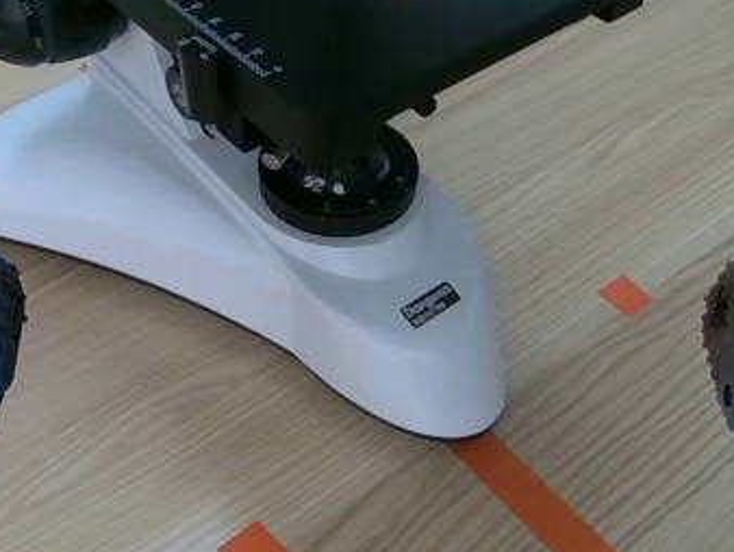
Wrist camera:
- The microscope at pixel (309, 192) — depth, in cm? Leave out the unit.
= 33.5
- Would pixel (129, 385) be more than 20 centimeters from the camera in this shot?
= Yes.
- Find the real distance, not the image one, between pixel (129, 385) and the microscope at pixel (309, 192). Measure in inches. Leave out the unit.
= 4.8
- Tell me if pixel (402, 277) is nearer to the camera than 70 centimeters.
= Yes.
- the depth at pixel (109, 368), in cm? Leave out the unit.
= 37.6
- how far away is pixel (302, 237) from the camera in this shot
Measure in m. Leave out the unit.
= 0.335
